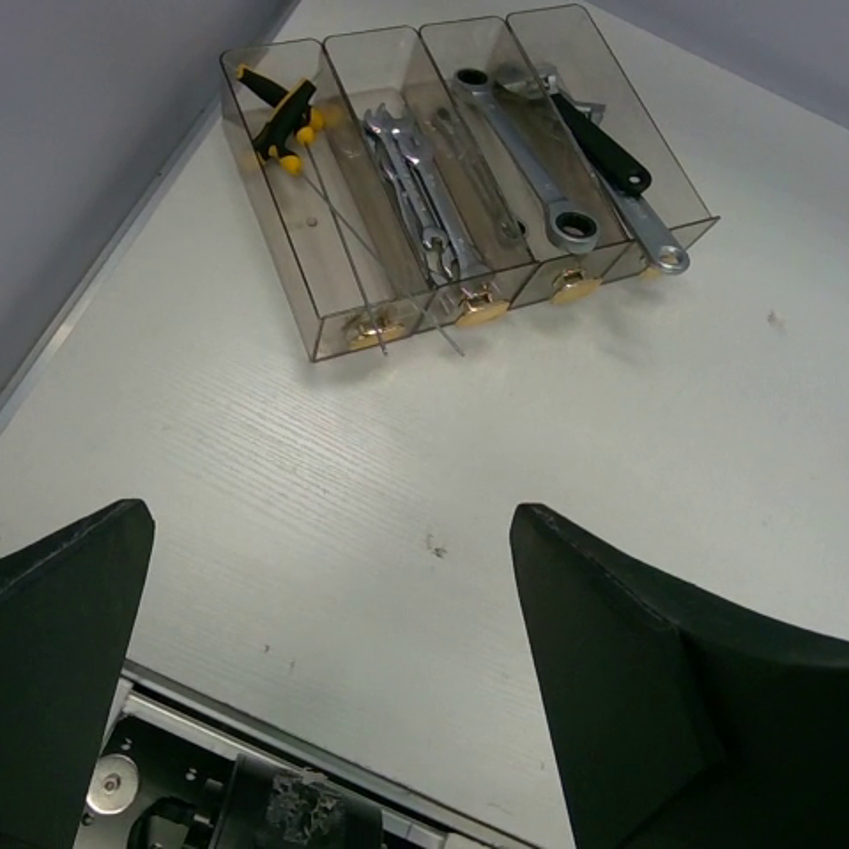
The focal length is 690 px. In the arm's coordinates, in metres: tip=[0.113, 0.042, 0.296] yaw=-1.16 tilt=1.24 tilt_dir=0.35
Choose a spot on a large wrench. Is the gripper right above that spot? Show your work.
Large wrench: pixel (570, 229)
Where the gripper would land: (267, 625)
Gap right in the image: about 0.194 m
Gap up in the image: about 0.266 m
Image right, in the arm's axes = (cos(yaw), sin(yaw)) = (cos(-1.16), sin(-1.16)) = (0.399, -0.917)
Image up, in the arm's axes = (-sin(yaw), cos(yaw)) = (0.917, 0.399)
Move = gap right * image right + gap up * image up = 0.194 * (0.399, -0.917) + 0.266 * (0.917, 0.399) = (0.321, -0.072) m
New position = tip + move = (0.113, 0.042) + (0.321, -0.072) = (0.434, -0.030) m
Length of the move = sqrt(0.321^2 + (-0.072)^2) = 0.329 m
Lined up (within 0.02 m)? 0.329 >= 0.02, so no
